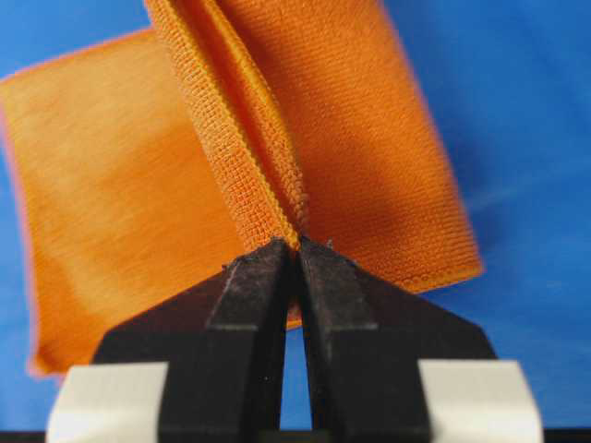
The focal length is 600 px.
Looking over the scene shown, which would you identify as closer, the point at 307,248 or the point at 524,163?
the point at 307,248

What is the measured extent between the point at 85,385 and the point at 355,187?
0.143 meters

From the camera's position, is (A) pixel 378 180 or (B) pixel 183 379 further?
(A) pixel 378 180

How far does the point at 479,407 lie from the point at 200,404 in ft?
0.116

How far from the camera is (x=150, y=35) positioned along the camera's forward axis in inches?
9.75

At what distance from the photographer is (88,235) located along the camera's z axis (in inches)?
9.15

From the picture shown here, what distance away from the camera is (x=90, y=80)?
0.809 ft

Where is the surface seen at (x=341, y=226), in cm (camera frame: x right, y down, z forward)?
(1.7, -0.1, 20.1)

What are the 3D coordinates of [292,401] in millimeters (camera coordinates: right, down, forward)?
(0, 64, 224)

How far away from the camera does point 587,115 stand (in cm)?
23.0

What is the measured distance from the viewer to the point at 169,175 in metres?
0.233

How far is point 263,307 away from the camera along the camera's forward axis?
0.100 meters

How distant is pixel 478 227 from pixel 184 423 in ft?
0.570

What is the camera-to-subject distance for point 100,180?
237 mm

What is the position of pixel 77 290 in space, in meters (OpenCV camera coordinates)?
(-0.082, 0.023, 0.228)

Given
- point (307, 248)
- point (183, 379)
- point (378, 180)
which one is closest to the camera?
point (183, 379)

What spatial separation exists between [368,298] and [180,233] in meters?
0.137

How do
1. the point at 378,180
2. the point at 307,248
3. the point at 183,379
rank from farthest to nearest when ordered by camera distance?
the point at 378,180 → the point at 307,248 → the point at 183,379

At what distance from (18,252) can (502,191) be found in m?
0.194

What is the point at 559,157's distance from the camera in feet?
0.748

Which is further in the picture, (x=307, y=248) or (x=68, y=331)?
(x=68, y=331)

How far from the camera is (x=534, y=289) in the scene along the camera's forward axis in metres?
0.221
